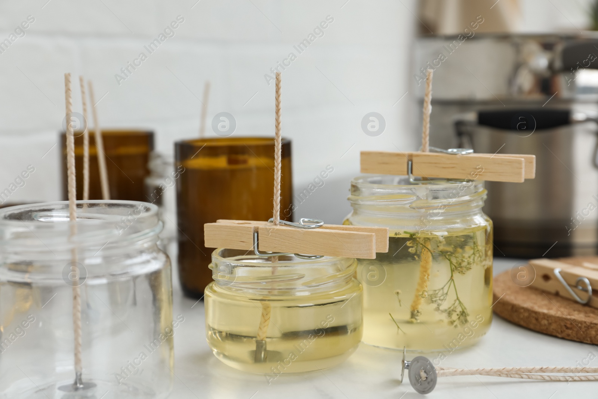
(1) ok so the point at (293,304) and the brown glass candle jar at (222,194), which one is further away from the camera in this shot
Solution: brown glass candle jar at (222,194)
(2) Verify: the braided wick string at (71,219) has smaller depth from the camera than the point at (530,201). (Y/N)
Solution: Y
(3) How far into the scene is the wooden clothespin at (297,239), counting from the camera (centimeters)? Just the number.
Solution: 37
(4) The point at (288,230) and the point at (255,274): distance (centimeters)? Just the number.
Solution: 3
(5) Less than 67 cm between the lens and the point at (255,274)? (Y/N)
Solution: Y
